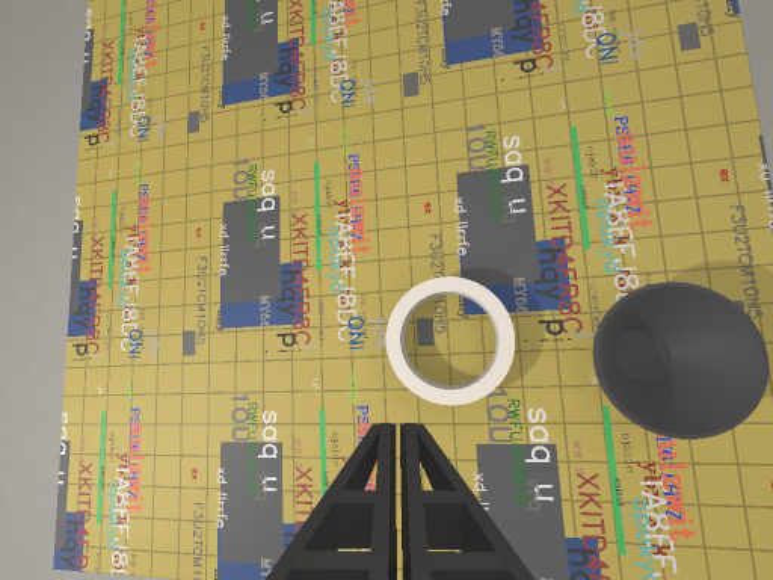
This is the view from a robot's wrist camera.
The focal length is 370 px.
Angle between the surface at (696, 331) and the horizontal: 58°
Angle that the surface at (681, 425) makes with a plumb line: 27°
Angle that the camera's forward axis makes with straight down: 13°
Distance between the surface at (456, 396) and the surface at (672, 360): 162 millimetres
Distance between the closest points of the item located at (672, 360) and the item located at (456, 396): 52 millimetres
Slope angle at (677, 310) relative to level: 58°
